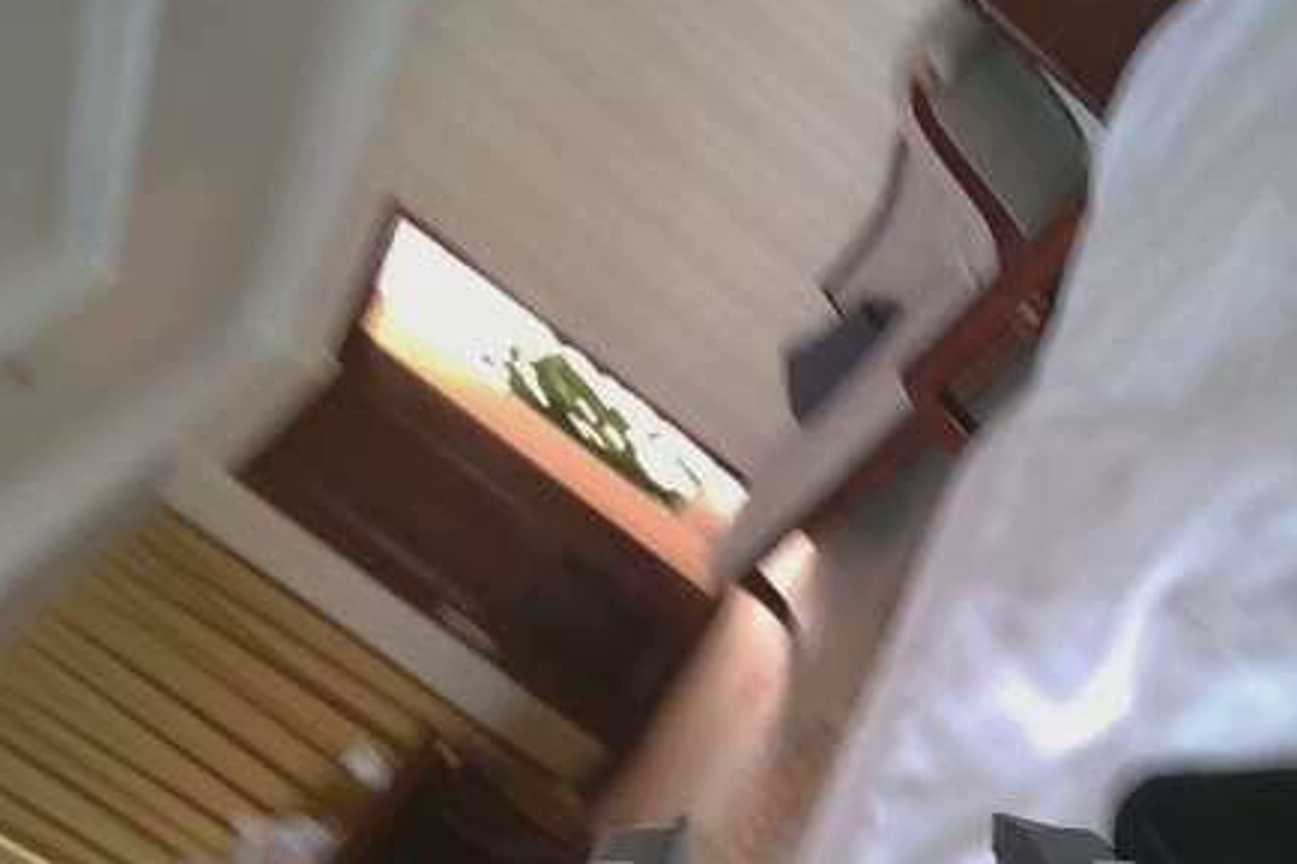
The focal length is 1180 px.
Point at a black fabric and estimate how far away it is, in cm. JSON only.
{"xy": [817, 360], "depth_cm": 374.9}
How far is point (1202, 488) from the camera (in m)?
0.52
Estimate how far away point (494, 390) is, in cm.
501.3
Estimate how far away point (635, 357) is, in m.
4.40
